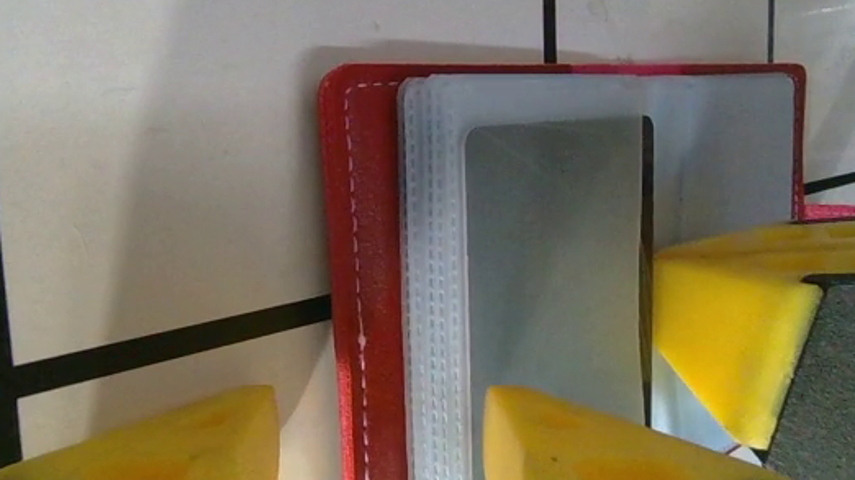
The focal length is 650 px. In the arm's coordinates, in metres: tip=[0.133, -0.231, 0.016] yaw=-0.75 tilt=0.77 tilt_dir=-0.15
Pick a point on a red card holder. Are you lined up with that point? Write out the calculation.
Red card holder: pixel (359, 92)
Spot straight below the gripper: (351, 401)
Offset right in the picture ≈ 0.001 m
Offset up in the picture ≈ 0.047 m
Picture right, in the arm's axes = (cos(yaw), sin(yaw)) = (cos(-0.75), sin(-0.75)) = (0.732, -0.682)
Picture up, in the arm's axes = (-sin(yaw), cos(yaw)) = (0.682, 0.732)
Move = offset right * picture right + offset up * picture up = 0.001 * (0.732, -0.682) + 0.047 * (0.682, 0.732) = (0.033, 0.034) m
Goal = tip + move = (0.133, -0.231) + (0.033, 0.034) = (0.166, -0.197) m
Distance to move = sqrt(0.033^2 + 0.034^2) = 0.047 m
Lined up (within 0.02 m)? 0.047 >= 0.02, so no
